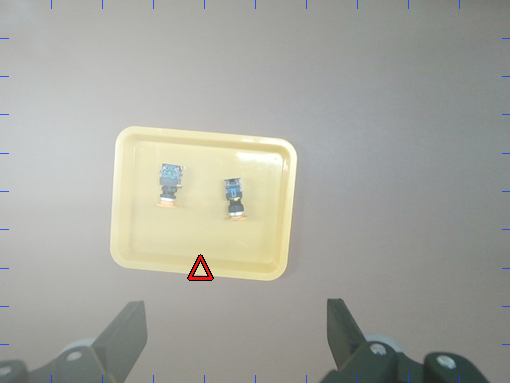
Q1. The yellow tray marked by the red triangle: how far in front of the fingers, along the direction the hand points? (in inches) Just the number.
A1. 15.9

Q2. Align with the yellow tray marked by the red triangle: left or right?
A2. left

